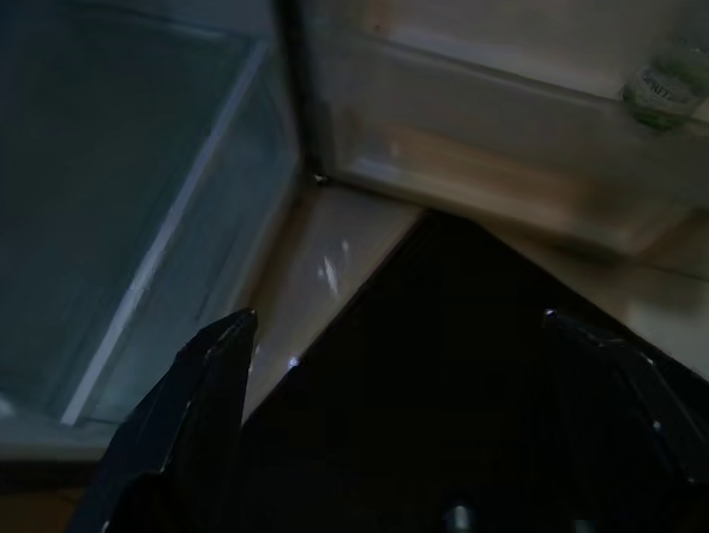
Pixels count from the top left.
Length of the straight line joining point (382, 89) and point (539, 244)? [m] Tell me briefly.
About 0.413 meters, straight-line.

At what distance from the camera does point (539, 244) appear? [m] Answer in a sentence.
Its depth is about 0.780 meters.

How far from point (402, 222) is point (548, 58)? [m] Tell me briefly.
Somewhere around 0.395 meters.

